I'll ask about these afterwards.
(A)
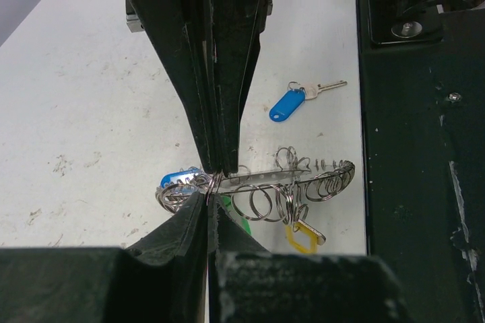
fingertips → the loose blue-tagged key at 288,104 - 20.8 cm.
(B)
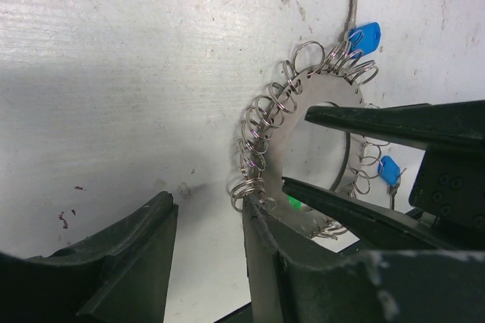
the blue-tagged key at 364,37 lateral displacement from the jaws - Right 11.6 cm.
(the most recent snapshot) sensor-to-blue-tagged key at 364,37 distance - 22.1 cm.
